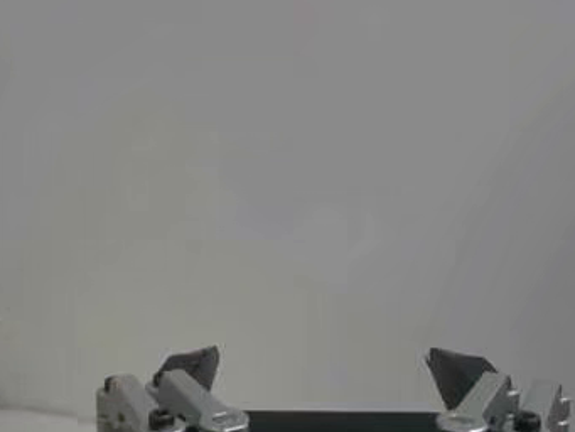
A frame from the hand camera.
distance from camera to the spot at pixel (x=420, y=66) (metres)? 0.518 m
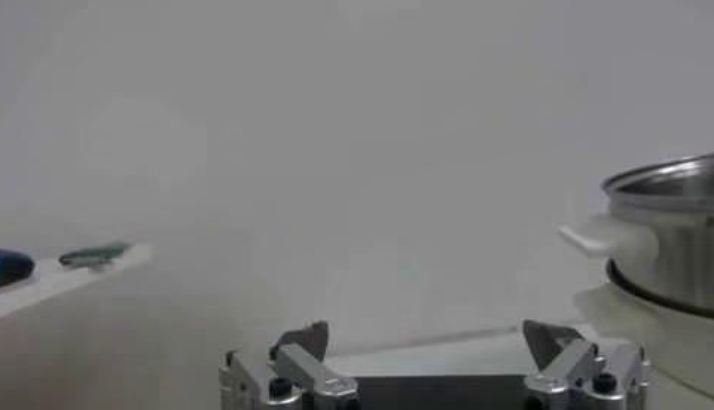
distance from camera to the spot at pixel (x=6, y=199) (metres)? 0.730 m
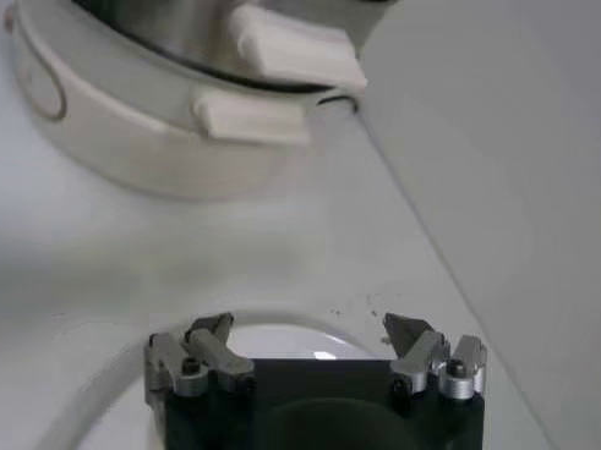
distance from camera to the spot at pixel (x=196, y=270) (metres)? 0.340 m
